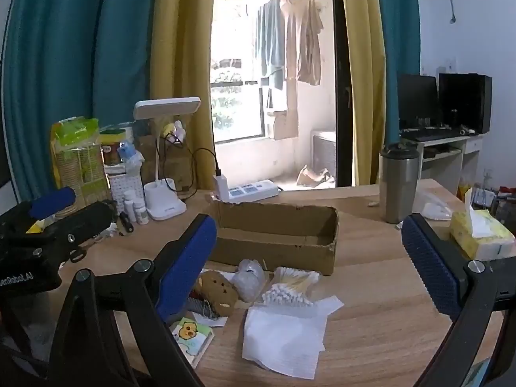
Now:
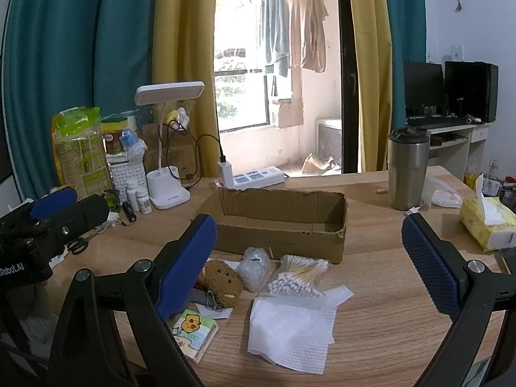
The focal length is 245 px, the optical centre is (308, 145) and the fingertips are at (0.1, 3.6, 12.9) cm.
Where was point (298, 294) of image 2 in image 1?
[291, 304]
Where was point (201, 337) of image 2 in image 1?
[198, 343]
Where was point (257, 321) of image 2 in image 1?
[251, 330]
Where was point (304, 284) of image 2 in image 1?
[296, 294]
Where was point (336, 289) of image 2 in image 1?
[327, 299]
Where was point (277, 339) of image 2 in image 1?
[270, 346]
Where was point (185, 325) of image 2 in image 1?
[183, 332]
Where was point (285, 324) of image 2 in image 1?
[278, 332]
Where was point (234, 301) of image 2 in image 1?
[230, 310]
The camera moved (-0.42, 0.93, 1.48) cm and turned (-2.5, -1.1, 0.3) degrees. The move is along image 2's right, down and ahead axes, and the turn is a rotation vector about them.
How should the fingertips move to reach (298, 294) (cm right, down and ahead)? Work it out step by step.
In image 1: (291, 304)
Lens distortion: too large to triangulate
Depth by eye ~ 26.9 cm
Right of the camera ~ -1.2 cm
Down from the camera ~ 18.9 cm
From the fingertips = (right, down, depth) - fingertips = (-1.2, 18.9, 26.9) - (0.1, 3.6, 12.9) = (-1.3, 15.3, 14.0) cm
If I closed now, would that point be between the fingertips? no
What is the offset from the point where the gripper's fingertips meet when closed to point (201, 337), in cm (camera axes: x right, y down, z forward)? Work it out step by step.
In image 1: (198, 343)
Lens distortion: too large to triangulate
Depth by eye ~ 18.9 cm
Right of the camera ~ -11.9 cm
Down from the camera ~ 21.3 cm
From the fingertips = (right, down, depth) - fingertips = (-11.9, 21.3, 18.9) - (0.1, 3.6, 12.9) = (-12.0, 17.7, 6.0) cm
If I closed now, would that point be between the fingertips? no
